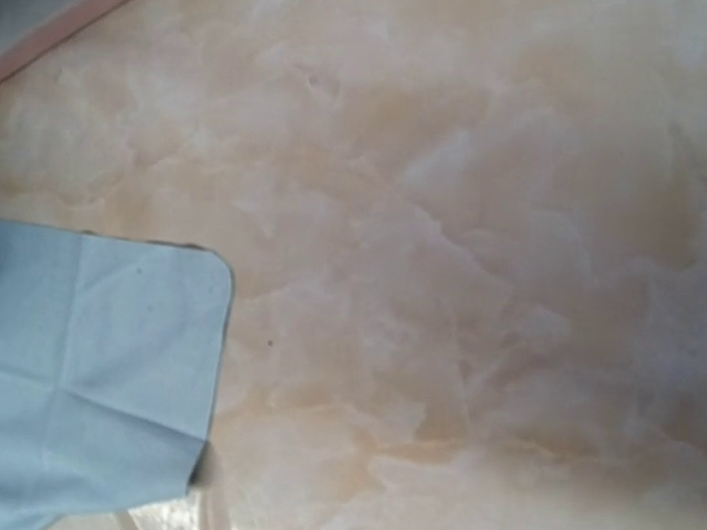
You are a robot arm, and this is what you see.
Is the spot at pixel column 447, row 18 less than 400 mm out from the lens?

yes

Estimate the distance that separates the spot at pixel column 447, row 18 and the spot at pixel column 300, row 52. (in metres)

~0.048 m

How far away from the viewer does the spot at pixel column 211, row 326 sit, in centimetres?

~20.5 cm

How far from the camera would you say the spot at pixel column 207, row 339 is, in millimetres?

~205 mm

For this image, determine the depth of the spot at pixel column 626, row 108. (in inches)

~6.9 in

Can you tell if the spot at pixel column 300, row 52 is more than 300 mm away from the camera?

no

